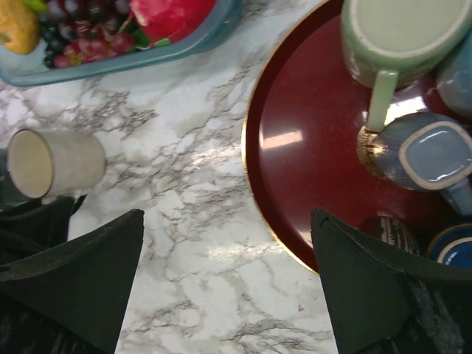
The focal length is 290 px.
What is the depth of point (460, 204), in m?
0.21
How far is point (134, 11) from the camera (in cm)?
27.3
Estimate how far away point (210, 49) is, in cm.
33.8
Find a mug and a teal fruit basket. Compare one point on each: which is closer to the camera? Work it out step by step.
Mug: pixel (51, 164), depth ≈ 34.1 cm
Teal fruit basket: pixel (22, 70), depth ≈ 37.8 cm
Compare the depths: 34.1 < 37.8
Answer: mug
